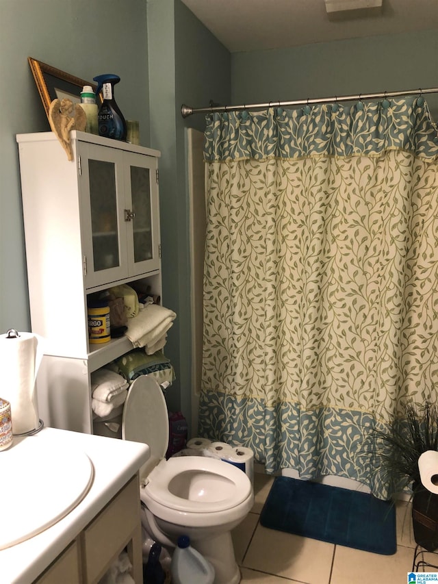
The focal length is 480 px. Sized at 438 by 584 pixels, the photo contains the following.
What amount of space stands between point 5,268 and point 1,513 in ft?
2.49

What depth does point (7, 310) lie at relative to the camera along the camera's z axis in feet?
4.96

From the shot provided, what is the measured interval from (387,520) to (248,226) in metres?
1.52

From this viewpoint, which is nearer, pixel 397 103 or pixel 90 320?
pixel 90 320

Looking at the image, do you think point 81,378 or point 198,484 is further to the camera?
point 198,484

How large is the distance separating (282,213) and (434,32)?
4.50ft

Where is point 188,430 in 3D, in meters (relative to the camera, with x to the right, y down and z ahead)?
(-0.17, 0.76, 2.64)

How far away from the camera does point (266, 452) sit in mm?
2504

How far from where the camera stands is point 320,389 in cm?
240

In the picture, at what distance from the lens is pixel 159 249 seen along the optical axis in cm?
202

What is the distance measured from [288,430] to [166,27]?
204cm

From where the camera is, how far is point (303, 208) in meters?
2.29

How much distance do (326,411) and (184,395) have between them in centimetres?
74

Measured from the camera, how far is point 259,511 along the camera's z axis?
2279mm

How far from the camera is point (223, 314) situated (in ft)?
8.27

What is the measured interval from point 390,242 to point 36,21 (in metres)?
1.63

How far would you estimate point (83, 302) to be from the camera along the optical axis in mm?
1521

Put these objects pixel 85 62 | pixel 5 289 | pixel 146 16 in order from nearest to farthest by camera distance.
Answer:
1. pixel 5 289
2. pixel 85 62
3. pixel 146 16

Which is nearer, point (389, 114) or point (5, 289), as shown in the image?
point (5, 289)

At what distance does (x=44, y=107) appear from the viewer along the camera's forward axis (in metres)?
1.53

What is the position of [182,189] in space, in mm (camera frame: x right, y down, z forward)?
(-181, -508, 2383)

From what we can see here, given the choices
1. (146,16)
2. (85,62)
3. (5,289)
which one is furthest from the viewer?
(146,16)

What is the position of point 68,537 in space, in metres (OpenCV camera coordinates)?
(-0.31, 0.50, 0.98)
